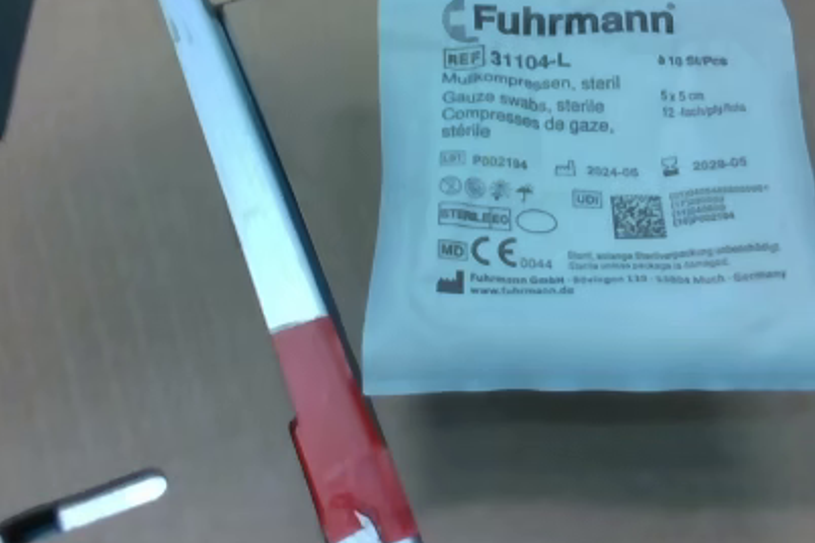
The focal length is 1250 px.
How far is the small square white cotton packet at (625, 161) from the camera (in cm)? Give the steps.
Actual size ≈ 6.8 cm
Edges: (383, 164), (807, 159)
Size in the image = √((807 - 383)² + (164 - 159)²) = 424 px
Distance from the camera = focal length × actual size / size in the image = 1250 × 6.8 / 424 = 20.0 cm
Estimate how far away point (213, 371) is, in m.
0.219
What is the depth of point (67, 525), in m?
0.205
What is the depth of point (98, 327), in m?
0.224
